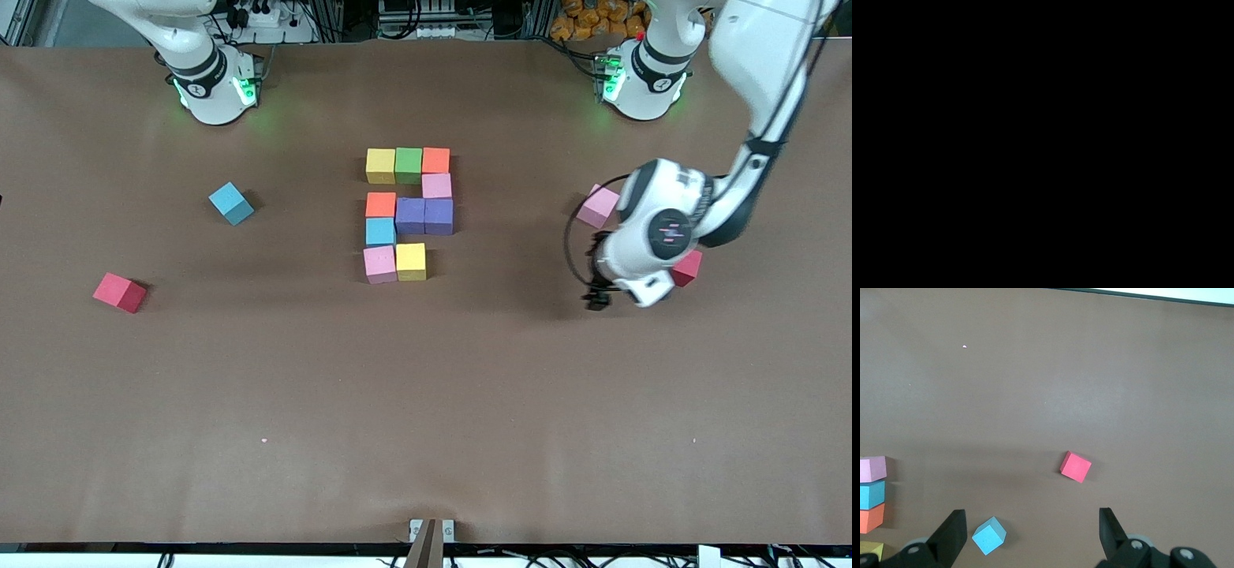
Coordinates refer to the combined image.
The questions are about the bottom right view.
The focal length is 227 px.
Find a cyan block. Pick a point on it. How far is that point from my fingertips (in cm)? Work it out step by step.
Where the fingertips would meet: pixel (1033, 510), depth ≈ 16.4 cm
Cyan block: pixel (988, 535), depth ≈ 58.3 cm
Forward = object depth - fingertip depth = 58.3 - 16.4 = 41.9 cm
Right of the fingertips ≈ -14.3 cm
Down from the fingertips ≈ 21.7 cm
Total distance = √(forward² + right² + down²) = √(41.9² + (-14.3)² + 21.7²) = 49.3 cm
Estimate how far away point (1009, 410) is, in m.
0.634
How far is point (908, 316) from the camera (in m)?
0.622
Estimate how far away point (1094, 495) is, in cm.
64.5
